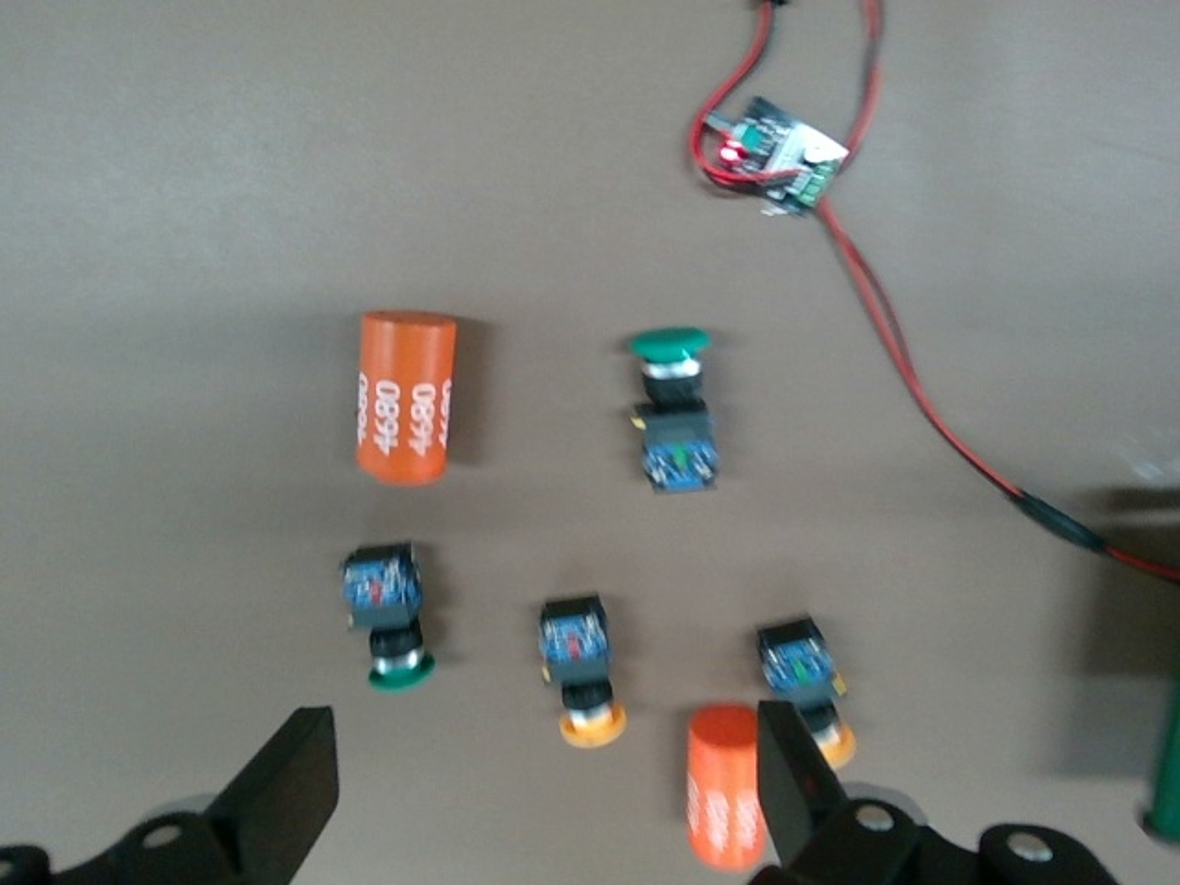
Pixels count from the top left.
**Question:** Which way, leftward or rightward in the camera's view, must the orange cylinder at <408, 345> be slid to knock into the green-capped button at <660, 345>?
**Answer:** rightward

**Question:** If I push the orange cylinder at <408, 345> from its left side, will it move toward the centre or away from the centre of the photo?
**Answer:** toward the centre

